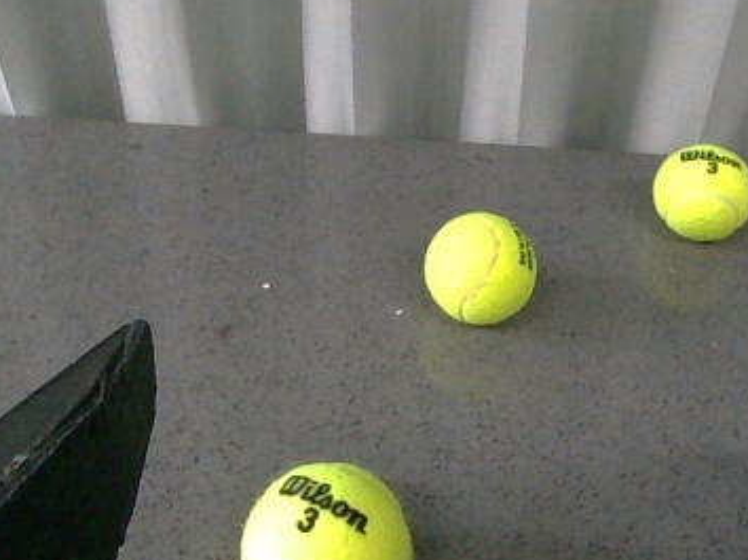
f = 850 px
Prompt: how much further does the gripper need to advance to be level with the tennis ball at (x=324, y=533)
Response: about 5.1 in

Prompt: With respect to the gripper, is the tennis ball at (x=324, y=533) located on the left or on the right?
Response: left

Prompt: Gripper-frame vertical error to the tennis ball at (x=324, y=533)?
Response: 8.0 in down

